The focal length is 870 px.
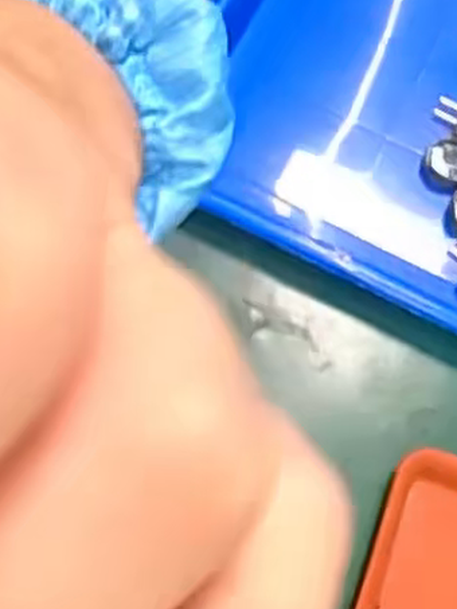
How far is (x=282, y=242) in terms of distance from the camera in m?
0.468

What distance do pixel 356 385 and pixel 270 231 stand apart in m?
0.094

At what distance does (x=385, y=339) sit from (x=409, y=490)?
0.086 meters

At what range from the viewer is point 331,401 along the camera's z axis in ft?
1.525

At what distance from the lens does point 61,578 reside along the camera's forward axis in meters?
0.054

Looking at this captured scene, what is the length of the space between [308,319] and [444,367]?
0.258 ft

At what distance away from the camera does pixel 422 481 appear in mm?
446

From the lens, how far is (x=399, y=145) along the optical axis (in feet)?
1.676

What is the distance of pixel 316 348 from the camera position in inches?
18.56

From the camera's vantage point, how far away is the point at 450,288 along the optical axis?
0.484 meters

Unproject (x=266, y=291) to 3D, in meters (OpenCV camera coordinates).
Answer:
(0.021, -0.007, 0.490)

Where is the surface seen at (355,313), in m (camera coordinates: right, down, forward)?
(0.071, 0.005, 0.492)

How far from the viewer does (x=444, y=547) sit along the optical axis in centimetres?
44.2

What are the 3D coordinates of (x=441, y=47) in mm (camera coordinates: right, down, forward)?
(128, -155, 535)

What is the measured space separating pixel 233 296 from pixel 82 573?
431 millimetres

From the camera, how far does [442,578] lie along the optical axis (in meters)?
0.439
